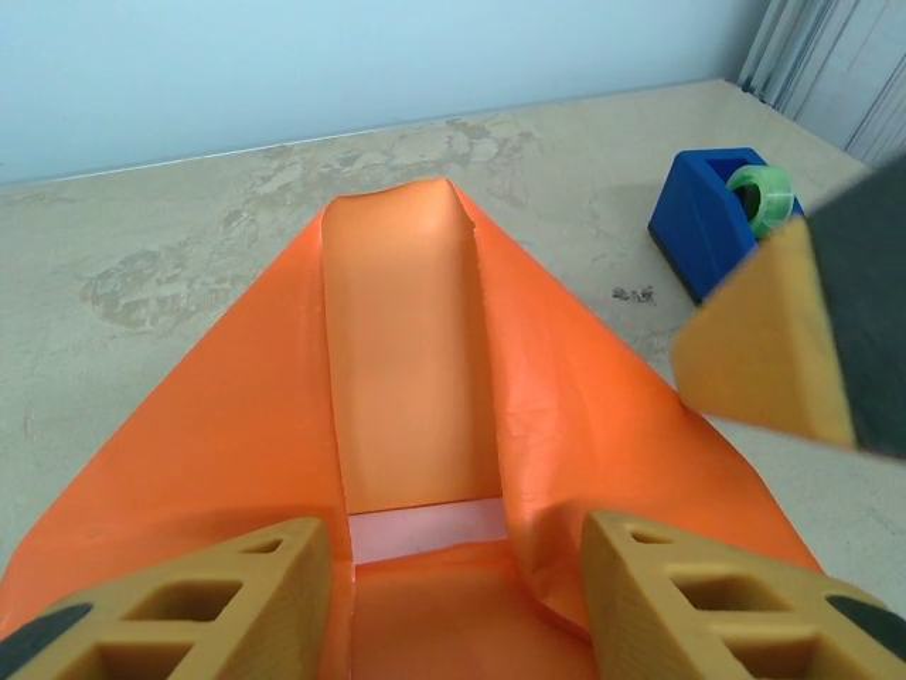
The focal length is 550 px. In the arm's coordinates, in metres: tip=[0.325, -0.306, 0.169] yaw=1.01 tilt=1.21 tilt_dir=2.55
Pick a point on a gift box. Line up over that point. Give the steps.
Gift box: pixel (426, 531)
Going straight down, the gripper lands at: (447, 565)
Error right in the image: about -0.005 m
Error up in the image: about 0.005 m
Image right, in the arm's axes = (cos(yaw), sin(yaw)) = (cos(1.01), sin(1.01)) = (0.532, 0.847)
Image up, in the arm's axes = (-sin(yaw), cos(yaw)) = (-0.847, 0.532)
Move = error right * image right + error up * image up = -0.005 * (0.532, 0.847) + 0.005 * (-0.847, 0.532) = (-0.007, -0.002) m
Target = tip + move = (0.325, -0.306) + (-0.007, -0.002) = (0.318, -0.308) m
Distance to move = sqrt((-0.007)^2 + (-0.002)^2) = 0.007 m
Lined up before the move (within 0.02 m)? 0.007 < 0.02, so yes
